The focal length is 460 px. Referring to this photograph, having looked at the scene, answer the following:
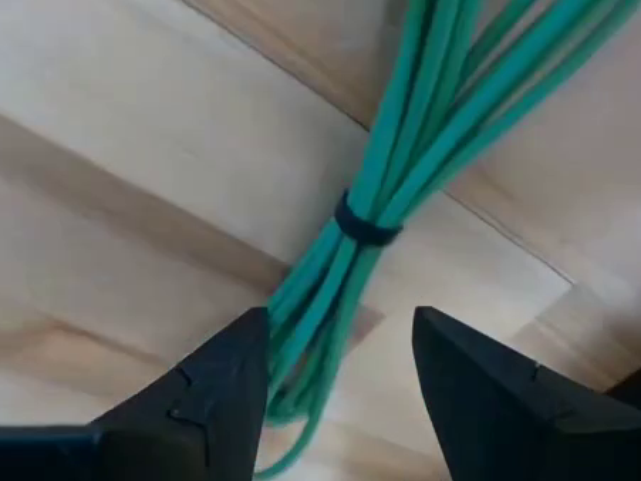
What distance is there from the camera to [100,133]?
9.6cm

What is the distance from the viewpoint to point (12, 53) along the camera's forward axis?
0.085m

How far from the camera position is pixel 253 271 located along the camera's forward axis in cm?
12.1

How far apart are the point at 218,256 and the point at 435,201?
56mm

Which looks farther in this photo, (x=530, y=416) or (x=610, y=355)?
(x=610, y=355)

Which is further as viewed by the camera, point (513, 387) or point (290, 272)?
point (290, 272)

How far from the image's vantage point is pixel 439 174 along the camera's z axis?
0.311 ft

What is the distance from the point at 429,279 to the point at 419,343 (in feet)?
0.108

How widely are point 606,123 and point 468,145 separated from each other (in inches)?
1.52

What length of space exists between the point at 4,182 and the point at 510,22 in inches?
4.35

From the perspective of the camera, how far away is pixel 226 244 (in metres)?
0.115

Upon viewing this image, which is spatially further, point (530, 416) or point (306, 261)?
point (306, 261)

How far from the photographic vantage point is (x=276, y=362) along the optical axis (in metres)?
0.117

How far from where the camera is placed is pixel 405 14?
0.291 ft

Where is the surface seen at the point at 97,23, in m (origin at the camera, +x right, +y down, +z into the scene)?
(-0.041, -0.040, 0.084)

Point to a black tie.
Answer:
(364, 226)

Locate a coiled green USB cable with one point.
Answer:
(388, 158)

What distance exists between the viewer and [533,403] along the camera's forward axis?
2.48 inches

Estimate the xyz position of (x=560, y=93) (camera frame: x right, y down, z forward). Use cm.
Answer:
(5.2, -3.2, 10.1)
